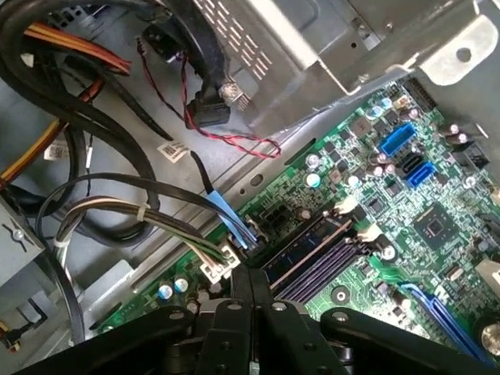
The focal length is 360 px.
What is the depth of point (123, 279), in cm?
21.6
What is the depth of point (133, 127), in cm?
22.3
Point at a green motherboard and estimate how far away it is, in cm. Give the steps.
Location: (436, 229)
Edges: (310, 146), (476, 338)
Size in the image = sqrt((476 - 310)^2 + (338 - 146)^2) = 254 px
Real size: about 15.6 cm
Depth = focal length * real size / size in the image = 360 * 15.6 / 254 = 22.1 cm
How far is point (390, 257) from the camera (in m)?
0.216
